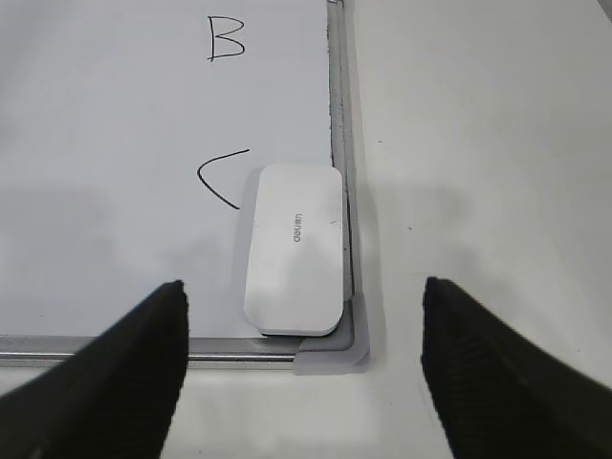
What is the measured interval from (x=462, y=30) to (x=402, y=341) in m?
0.365

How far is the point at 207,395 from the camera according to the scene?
29.4 centimetres

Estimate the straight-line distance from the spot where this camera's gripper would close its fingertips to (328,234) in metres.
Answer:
0.191

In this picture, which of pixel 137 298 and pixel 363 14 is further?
pixel 363 14

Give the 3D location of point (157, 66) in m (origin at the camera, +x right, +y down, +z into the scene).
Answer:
(-0.149, -0.144, 0.466)

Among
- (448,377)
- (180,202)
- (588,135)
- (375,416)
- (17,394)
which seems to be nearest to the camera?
(17,394)

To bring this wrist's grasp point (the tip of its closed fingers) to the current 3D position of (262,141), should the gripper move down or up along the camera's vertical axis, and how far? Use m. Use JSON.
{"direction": "up", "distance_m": 0.087}

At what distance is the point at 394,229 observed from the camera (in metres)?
0.365

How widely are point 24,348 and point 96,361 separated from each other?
0.267 meters

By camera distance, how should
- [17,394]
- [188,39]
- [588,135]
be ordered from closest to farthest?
[17,394] < [588,135] < [188,39]

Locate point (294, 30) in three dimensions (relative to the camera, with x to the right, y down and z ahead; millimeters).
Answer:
(-15, -194, 503)

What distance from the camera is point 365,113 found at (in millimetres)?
441

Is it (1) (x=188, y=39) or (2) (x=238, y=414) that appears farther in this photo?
(1) (x=188, y=39)

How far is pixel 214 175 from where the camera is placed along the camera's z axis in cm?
38.4

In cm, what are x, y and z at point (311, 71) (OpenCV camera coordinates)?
(0.3, -13.8, 46.1)

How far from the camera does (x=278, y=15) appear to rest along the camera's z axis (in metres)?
0.519

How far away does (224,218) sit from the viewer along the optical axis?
1.179ft

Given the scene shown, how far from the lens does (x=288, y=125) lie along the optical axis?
0.416 m

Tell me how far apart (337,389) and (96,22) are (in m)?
0.455

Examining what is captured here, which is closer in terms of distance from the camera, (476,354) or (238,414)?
(476,354)

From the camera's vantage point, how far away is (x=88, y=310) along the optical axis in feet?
1.038

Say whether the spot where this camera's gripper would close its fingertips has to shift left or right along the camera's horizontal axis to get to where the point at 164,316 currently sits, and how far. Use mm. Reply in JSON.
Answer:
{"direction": "left", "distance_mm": 30}

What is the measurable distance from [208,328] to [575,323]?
0.808 ft

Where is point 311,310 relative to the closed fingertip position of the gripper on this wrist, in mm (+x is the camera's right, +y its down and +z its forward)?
(3, 34, 164)

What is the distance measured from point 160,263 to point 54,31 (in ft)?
1.066

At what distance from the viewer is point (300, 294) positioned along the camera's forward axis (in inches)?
11.40

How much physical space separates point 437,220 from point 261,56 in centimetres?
24.4
